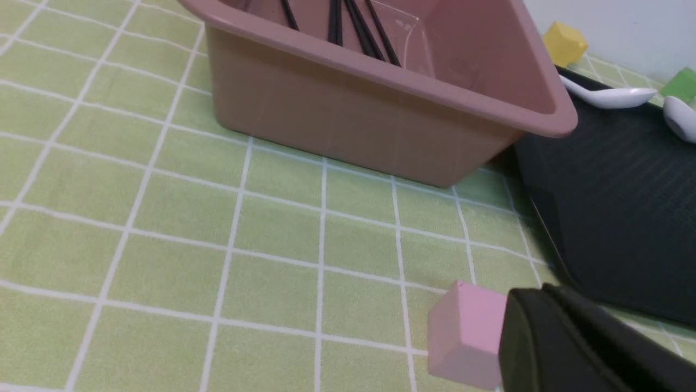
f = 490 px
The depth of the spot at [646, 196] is 42.3 centimeters.
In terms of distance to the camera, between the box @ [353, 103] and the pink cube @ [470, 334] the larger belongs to the box.
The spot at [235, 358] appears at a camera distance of 21.2 centimeters.
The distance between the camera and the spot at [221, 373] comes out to 20.6 centimeters.
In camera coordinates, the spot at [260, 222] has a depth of 26.4 centimeters.
